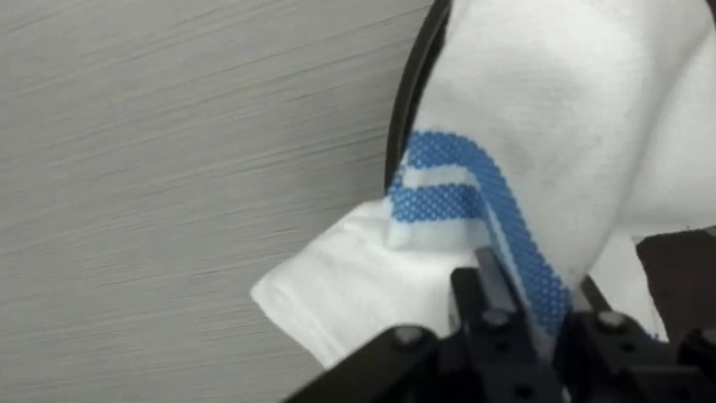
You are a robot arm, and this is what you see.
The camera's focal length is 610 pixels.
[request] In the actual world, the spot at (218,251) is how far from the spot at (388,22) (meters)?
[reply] The distance is about 0.168m.
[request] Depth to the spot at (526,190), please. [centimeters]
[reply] It's roughly 15.1cm from the lens.
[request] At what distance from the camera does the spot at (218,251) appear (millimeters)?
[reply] 367mm or so.
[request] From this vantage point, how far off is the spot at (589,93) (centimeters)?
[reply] I'd estimate 14.1cm.
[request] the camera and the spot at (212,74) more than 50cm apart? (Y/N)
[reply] N
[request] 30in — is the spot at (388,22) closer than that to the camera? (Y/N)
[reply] Y
